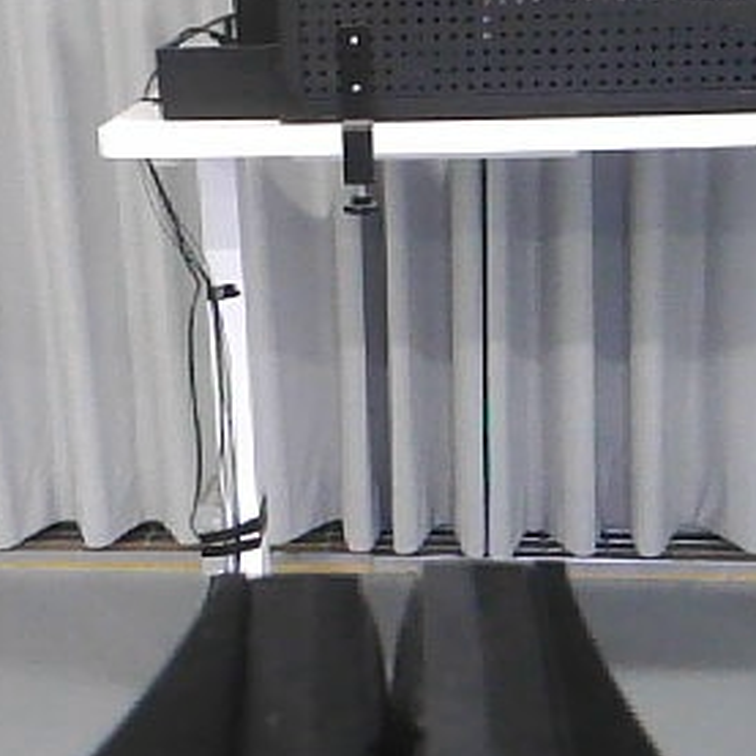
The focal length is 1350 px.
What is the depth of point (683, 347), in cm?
209.3
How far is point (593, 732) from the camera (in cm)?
9.2
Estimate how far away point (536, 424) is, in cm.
213.9
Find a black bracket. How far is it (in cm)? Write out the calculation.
Pixel: (353, 42)
Edges: (353, 28), (360, 213)
Size in the image = sqrt((360 - 353)**2 + (213 - 28)**2) = 185 px
Actual size ~ 17.5 cm
Depth = focal length * actual size / size in the image = 1350 * 17.5 / 185 = 127.7 cm
